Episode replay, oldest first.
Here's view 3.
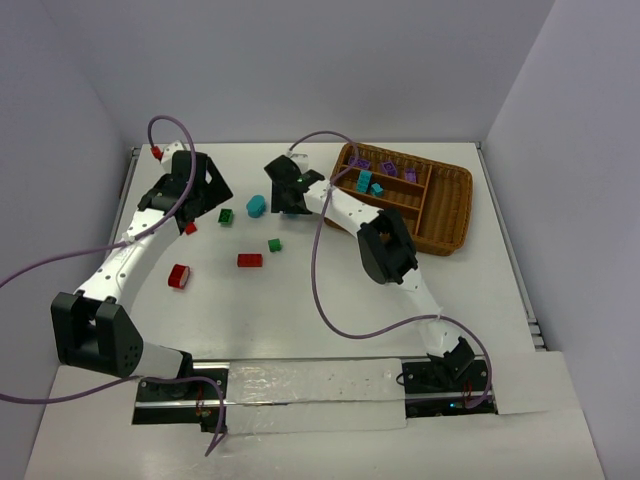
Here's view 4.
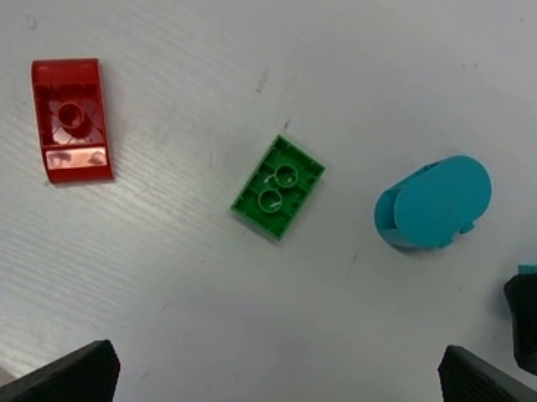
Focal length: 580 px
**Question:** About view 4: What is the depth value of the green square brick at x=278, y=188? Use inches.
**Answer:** 12.2 in

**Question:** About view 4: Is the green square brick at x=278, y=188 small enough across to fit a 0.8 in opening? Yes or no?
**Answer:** No

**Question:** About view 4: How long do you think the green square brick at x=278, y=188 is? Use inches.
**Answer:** 1.9 in

